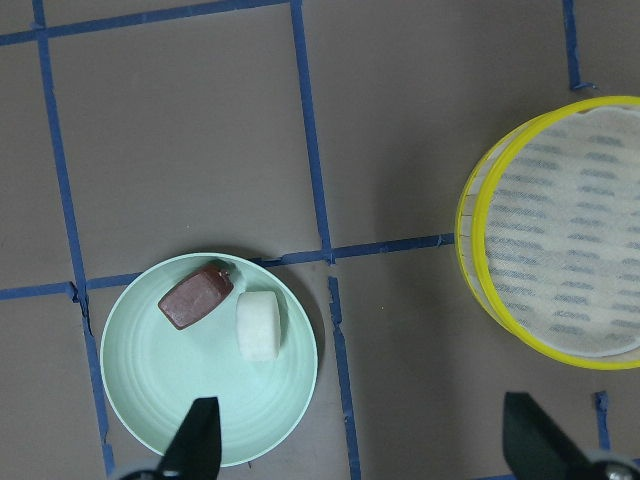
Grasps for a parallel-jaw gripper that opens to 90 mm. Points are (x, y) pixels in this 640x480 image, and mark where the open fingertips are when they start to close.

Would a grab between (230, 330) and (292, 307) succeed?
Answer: Yes

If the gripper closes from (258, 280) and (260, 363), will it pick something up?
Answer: Yes

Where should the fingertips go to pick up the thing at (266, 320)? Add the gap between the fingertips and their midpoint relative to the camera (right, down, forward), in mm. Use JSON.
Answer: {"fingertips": [[231, 322], [293, 322]], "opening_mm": 59, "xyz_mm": [-56, 76, 435]}

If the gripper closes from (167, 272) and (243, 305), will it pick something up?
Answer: No

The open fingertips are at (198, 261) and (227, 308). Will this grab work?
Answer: Yes

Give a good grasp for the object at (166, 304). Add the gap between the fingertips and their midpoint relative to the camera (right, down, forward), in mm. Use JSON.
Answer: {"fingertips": [[183, 266], [223, 316]], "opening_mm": 60, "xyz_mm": [-111, 46, 433]}

